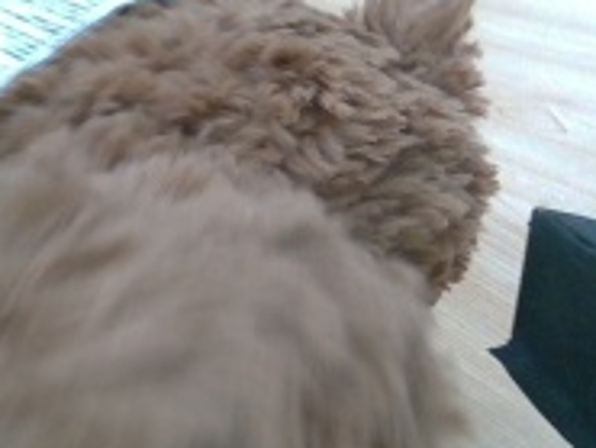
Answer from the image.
Which object lies further away from the lens, pixel (587, 8) or pixel (510, 191)?
(A) pixel (587, 8)
(B) pixel (510, 191)

A

Where along the depth axis is pixel (314, 375), counting from the camera?
(A) 3.9 inches
(B) 1.9 inches
(C) 2.7 inches
(D) 5.6 inches

C

Along the viewing direction, how far away is pixel (82, 224)?
(A) 7.7 inches
(B) 4.7 inches
(C) 2.9 inches

C

Distance of pixel (72, 401) from the lens?
(A) 2.5 inches
(B) 4.1 inches
(C) 1.5 inches

A

In this picture, how far from the camera is pixel (256, 356)?
(A) 1.5 inches
(B) 4.7 inches
(C) 8.4 inches
(D) 2.7 inches

D

Camera-to-pixel (136, 272) range?
(A) 2.8 inches
(B) 5.6 inches

A

